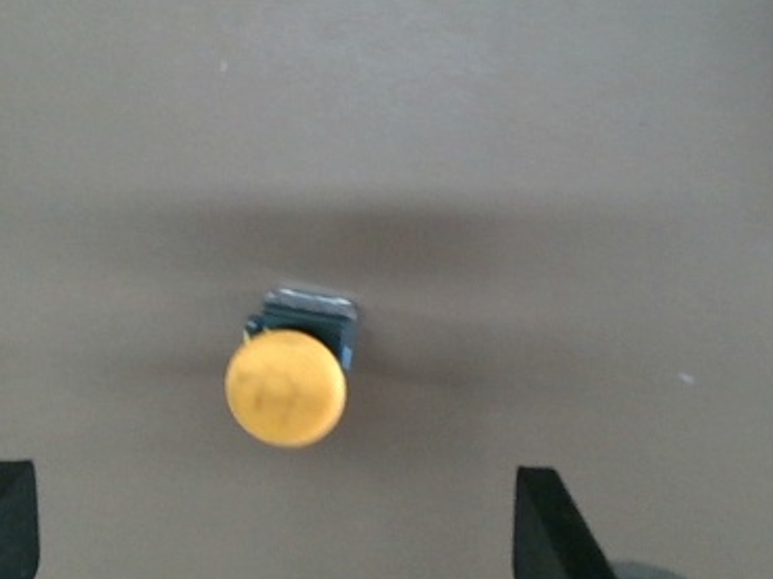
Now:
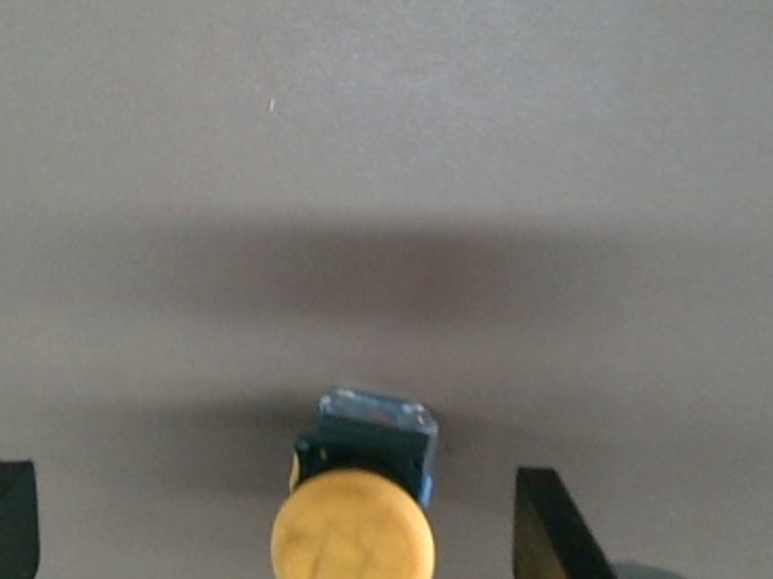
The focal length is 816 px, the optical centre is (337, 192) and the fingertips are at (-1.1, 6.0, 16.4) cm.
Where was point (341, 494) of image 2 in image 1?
[276, 344]
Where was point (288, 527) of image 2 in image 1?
[238, 371]
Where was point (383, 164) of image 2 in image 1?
[312, 112]
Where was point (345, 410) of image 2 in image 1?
[285, 301]
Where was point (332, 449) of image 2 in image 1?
[273, 326]
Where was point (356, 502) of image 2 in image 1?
[286, 350]
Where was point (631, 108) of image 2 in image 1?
[503, 64]
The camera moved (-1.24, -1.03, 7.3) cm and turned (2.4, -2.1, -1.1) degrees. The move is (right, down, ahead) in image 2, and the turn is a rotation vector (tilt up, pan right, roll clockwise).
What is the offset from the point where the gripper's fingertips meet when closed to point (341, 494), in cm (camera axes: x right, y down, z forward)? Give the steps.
Same point in image 1: (276, 344)
Lens distortion: small
Without the rotation = (276, 344) rotated by (-2.4, 2.1, 1.1) degrees = (302, 378)
Disparity in y = 378 - 494 = -116 px
Pixels from centre = 378 - 192 = 186 px
Depth = (focal length * move down - pixels from centre * move ahead) / disparity = (816 * (-1.03) - 186 * 7.3) / (-116) = (-840.48 - 1357.8) / (-116) = -2198.28 / (-116) = 19.0 cm
Right of the camera = (x - centre x) * depth / focal length = (341 - 337) * 19.0 / 816 = 0.1 cm
Down from the camera = (y - centre y) * depth / focal length = (494 - 192) * 19.0 / 816 = 7.0 cm
From the fingertips = (right, down, depth) - fingertips = (0.1, 7.0, 19.0) - (-1.1, 6.0, 16.4) = (1.2, 1.0, 2.6) cm
Would the fingertips close on that exact spot? no
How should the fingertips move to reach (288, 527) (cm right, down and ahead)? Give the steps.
Same point in image 1: (238, 371)
Lens distortion: small
Without the rotation = (238, 371) rotated by (-2.4, 2.1, 1.1) degrees = (264, 405)
Disparity in y = 405 - 527 = -122 px
Pixels from centre = 405 - 192 = 213 px
Depth = (focal length * move down - pixels from centre * move ahead) / disparity = (816 * (-1.03) - 213 * 7.3) / (-122) = (-840.48 - 1554.9) / (-122) = -2395.38 / (-122) = 19.6 cm
Right of the camera = (x - centre x) * depth / focal length = (288 - 337) * 19.6 / 816 = -1.2 cm
Down from the camera = (y - centre y) * depth / focal length = (527 - 192) * 19.6 / 816 = 8.0 cm
From the fingertips = (right, down, depth) - fingertips = (-1.2, 8.0, 19.6) - (-1.1, 6.0, 16.4) = (-0.1, 2.0, 3.2) cm
Would the fingertips close on that exact spot? no
